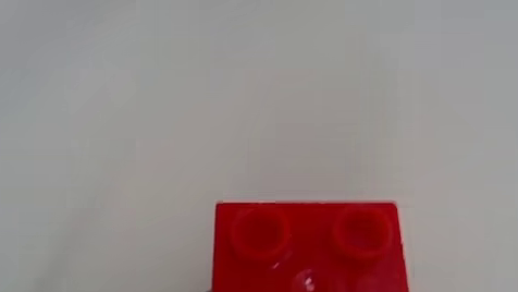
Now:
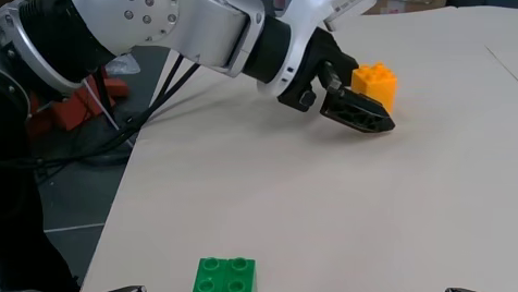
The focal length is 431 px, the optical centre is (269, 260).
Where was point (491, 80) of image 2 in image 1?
out of view
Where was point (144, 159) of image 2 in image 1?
out of view
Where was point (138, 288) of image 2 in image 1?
on the gripper
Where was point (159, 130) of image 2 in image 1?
out of view
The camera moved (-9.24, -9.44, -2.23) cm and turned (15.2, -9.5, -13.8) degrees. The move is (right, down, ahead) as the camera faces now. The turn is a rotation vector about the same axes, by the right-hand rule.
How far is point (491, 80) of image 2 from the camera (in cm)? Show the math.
Same point in image 1: out of view, so can't triangulate
Depth by eye ≈ 46.0 cm
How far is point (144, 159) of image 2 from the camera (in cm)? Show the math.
Same point in image 1: out of view, so can't triangulate
Depth by eye ≈ 37.5 cm
